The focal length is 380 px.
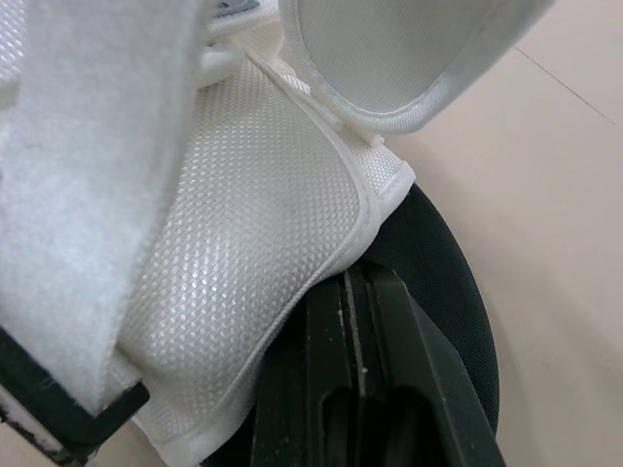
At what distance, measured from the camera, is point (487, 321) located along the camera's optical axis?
105mm

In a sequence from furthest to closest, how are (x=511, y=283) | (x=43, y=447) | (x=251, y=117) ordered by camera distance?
(x=511, y=283)
(x=251, y=117)
(x=43, y=447)

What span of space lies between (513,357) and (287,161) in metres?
0.090

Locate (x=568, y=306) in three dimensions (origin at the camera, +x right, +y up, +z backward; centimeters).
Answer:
(8.5, -2.4, -12.5)

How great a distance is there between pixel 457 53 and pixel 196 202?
0.055 metres

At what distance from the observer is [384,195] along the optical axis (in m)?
0.091

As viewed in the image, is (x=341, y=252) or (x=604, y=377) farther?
(x=604, y=377)

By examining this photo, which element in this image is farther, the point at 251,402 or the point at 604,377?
the point at 604,377

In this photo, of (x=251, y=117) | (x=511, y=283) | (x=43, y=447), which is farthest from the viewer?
(x=511, y=283)

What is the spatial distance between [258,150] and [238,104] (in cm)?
1.5

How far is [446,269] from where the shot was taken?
0.358 ft

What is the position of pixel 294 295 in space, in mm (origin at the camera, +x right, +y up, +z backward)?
(-3, -10, -66)

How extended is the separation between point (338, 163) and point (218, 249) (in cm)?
3.2

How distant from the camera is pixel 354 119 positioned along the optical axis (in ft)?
0.283

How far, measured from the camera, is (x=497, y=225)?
0.143 m

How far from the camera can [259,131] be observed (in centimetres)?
8.4

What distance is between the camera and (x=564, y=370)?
0.112m

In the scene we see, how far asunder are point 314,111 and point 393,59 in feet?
0.082

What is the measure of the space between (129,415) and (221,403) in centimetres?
1.5

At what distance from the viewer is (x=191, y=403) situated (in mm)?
64

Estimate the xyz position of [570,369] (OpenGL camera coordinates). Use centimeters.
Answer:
(7.7, -4.0, -11.3)

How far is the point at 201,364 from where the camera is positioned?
6.2 centimetres

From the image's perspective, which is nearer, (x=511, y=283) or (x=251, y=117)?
(x=251, y=117)
